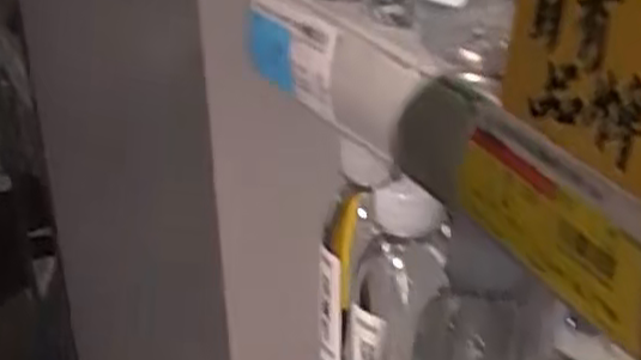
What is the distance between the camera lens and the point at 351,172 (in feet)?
1.37

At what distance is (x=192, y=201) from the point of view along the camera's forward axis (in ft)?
1.54

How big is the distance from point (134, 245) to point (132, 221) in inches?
0.74

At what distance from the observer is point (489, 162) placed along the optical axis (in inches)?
10.37

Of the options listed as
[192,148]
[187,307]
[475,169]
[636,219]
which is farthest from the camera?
[187,307]

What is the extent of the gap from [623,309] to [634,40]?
6.7 centimetres

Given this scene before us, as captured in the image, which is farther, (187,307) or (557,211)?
(187,307)

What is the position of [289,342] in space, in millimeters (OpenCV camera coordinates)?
(-18, 95, 521)

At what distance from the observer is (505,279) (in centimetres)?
32.5

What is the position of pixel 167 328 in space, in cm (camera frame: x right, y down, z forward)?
(-9.5, 9.3, 56.3)

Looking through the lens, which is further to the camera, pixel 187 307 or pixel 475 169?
pixel 187 307

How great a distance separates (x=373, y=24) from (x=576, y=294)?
5.61 inches

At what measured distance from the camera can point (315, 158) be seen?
1.383 feet

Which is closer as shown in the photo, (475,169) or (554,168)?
(554,168)

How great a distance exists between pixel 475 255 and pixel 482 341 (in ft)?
0.14

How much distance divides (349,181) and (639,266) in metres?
0.23

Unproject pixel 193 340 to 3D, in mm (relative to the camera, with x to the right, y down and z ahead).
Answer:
(-78, 98, 553)

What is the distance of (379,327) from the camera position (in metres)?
0.39

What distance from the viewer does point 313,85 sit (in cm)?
35.1

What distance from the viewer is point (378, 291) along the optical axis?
16.67 inches

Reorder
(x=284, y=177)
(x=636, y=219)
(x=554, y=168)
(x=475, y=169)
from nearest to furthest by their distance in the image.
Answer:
1. (x=636, y=219)
2. (x=554, y=168)
3. (x=475, y=169)
4. (x=284, y=177)

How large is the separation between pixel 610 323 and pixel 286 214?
12.03 inches

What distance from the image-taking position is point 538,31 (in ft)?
0.80
